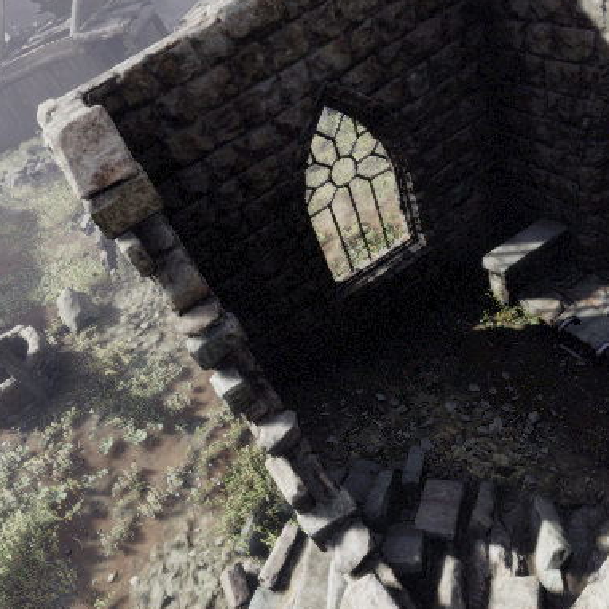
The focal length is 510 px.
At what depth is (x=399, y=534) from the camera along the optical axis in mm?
5510

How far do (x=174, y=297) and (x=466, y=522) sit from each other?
401 cm

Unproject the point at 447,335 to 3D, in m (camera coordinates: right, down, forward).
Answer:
(2.31, 0.51, 8.49)

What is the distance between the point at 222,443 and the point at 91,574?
2528 mm

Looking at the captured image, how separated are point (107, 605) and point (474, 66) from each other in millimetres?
8775

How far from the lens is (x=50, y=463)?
8.34 m

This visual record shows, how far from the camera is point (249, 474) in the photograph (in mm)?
7459

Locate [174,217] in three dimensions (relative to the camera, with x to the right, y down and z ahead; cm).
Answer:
(-163, -107, 626)

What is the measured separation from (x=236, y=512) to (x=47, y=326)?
23.9 ft

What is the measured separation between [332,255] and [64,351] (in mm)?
6219

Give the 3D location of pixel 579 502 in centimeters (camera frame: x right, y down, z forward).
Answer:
(305, 222, 585)

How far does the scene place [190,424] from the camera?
8600 millimetres

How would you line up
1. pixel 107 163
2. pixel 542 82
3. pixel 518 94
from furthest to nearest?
pixel 518 94 > pixel 542 82 > pixel 107 163

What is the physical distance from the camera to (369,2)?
611cm

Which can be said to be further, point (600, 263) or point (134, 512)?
point (600, 263)

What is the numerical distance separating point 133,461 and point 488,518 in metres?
5.53

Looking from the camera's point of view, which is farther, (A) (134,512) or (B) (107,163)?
(A) (134,512)

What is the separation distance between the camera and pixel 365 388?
8112 mm

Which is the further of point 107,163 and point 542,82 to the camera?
point 542,82

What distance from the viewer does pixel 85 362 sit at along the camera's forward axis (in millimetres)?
10316

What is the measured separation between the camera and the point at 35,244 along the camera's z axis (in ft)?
48.5

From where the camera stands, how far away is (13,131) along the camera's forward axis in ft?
84.4

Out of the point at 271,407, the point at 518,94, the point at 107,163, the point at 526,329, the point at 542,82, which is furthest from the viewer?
the point at 526,329
